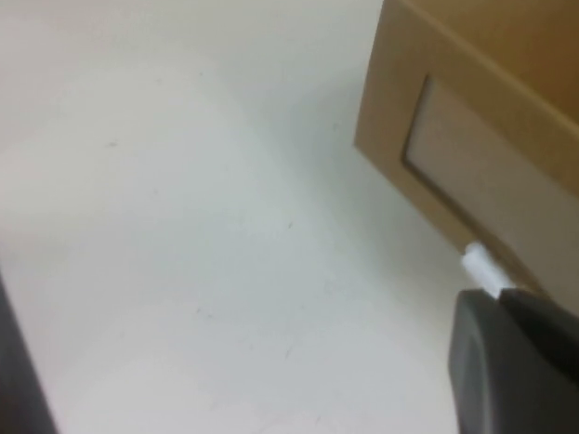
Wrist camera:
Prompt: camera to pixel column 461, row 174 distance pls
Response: 32.6 cm

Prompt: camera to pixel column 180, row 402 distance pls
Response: 40.4 cm

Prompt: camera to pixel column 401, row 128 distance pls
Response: 35.2 cm

